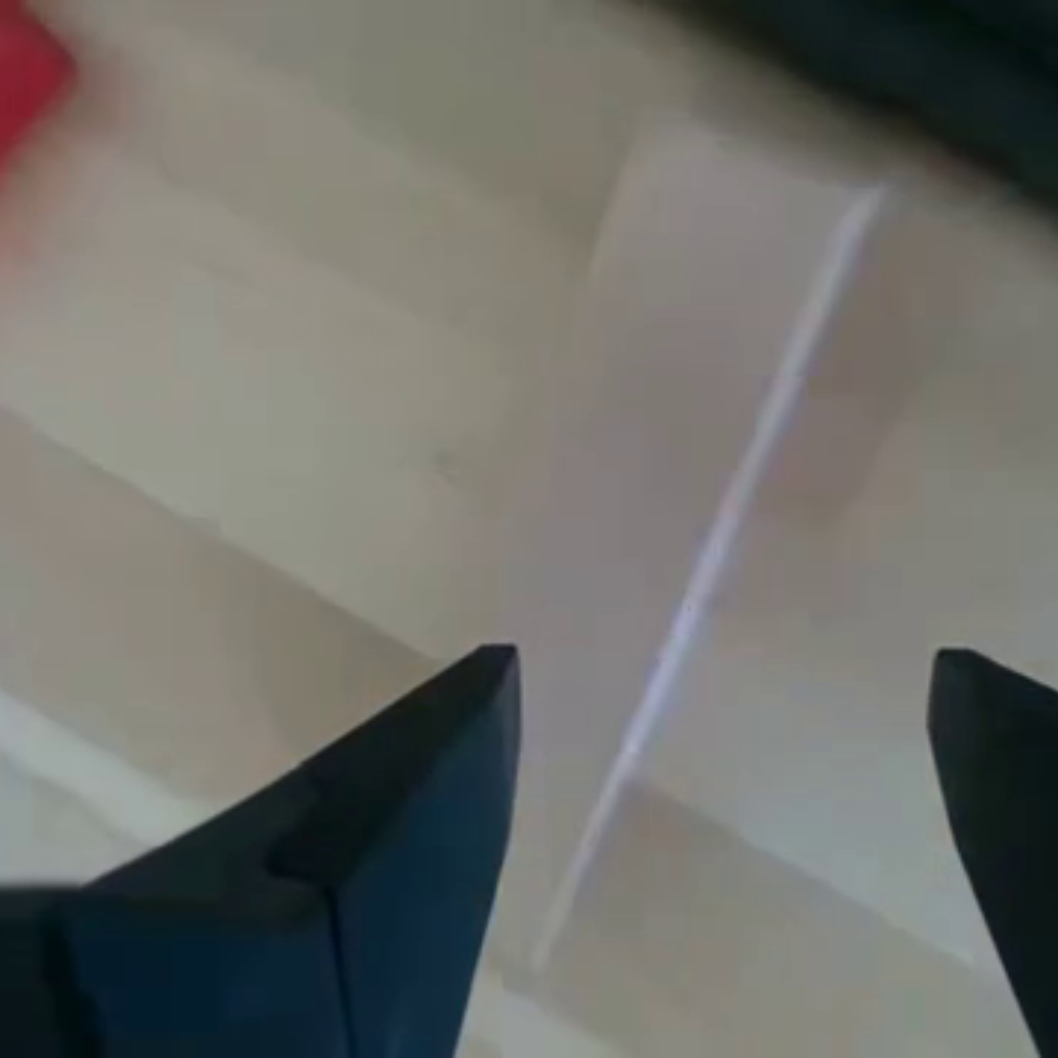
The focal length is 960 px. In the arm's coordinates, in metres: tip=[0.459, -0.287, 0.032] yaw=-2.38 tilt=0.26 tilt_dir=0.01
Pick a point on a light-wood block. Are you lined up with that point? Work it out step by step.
Light-wood block: at (703, 530)
Spot straight below the gripper: (757, 611)
Offset right in the picture ≈ -0.008 m
Offset up in the picture ≈ 0.012 m
Picture right, in the arm's axes = (cos(yaw), sin(yaw)) = (cos(-2.38), sin(-2.38)) = (-0.724, -0.690)
Picture up, in the arm's axes = (-sin(yaw), cos(yaw)) = (0.690, -0.724)
Move = offset right · picture right + offset up · picture up = -0.008 · (-0.724, -0.690) + 0.012 · (0.690, -0.724) = (0.014, -0.003) m
New position = tip + move = (0.459, -0.287) + (0.014, -0.003) = (0.473, -0.290) m
Distance to move = √(0.014² + (-0.003)²) = 0.014 m
Lined up (within 0.02 m)? 0.014 < 0.02, so yes
